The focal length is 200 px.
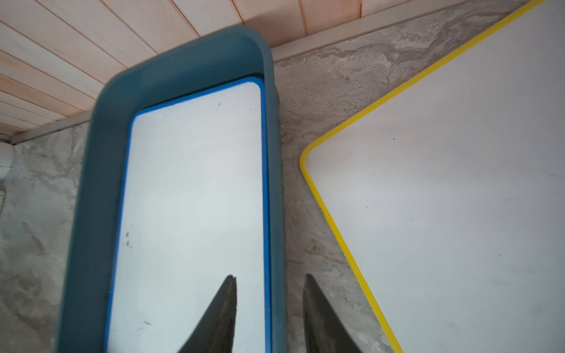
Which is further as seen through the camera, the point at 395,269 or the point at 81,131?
the point at 81,131

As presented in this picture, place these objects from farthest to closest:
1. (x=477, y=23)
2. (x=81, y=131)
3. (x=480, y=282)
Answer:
(x=81, y=131)
(x=477, y=23)
(x=480, y=282)

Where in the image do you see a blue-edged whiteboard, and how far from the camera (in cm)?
(196,199), 19.1 cm

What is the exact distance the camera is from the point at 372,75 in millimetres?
206

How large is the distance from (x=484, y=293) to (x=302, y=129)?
0.19m

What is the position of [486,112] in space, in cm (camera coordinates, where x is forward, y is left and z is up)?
(16.2, -17.8, 4.7)

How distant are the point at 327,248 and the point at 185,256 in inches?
5.28

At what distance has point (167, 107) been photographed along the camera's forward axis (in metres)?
0.24

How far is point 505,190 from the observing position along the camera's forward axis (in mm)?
150

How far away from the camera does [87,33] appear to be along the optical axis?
10.20 inches

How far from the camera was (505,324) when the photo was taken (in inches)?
5.50

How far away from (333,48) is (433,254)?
0.711ft

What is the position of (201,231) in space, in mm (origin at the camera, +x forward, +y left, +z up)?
(184, 65, -50)

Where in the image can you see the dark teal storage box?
(100, 183)

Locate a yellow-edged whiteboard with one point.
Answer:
[443, 199]

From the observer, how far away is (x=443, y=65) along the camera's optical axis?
0.18m

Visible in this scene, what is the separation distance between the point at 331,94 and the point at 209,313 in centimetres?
21.8

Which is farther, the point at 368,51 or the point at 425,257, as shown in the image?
the point at 368,51

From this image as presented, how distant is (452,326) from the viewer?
0.489 feet

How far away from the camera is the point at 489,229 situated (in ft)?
0.49
